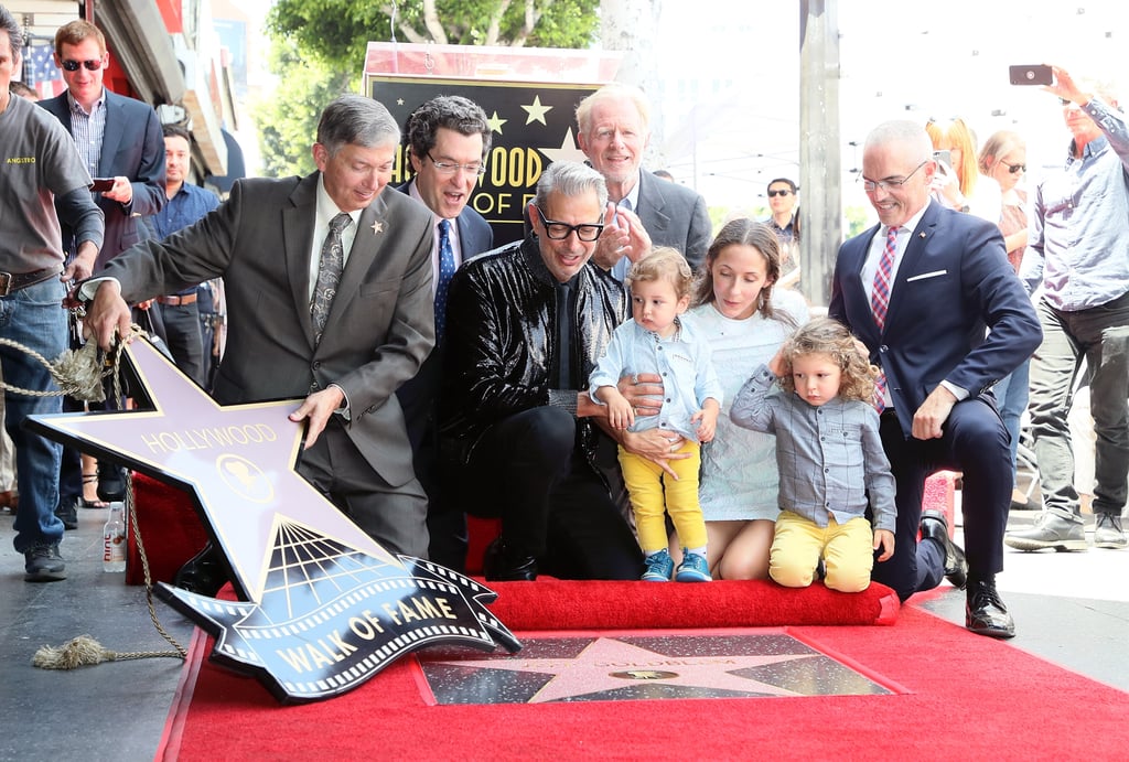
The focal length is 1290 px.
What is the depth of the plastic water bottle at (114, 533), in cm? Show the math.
Endpoints: (116, 502), (113, 572)
Real size: about 25.9 cm
Size in pixels = sqrt((116 - 113)^2 + (572 - 502)^2) = 70 px
Depth = focal length * real size / size in pixels = 1290 * 25.9 / 70 = 477.3 cm
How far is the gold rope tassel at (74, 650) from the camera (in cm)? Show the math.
Endpoints: (34, 666), (112, 650)
Real size: about 20.7 cm
Size in pixels = sqrt((112 - 34)^2 + (666 - 650)^2) = 80 px
Depth = focal length * real size / size in pixels = 1290 * 20.7 / 80 = 333.8 cm
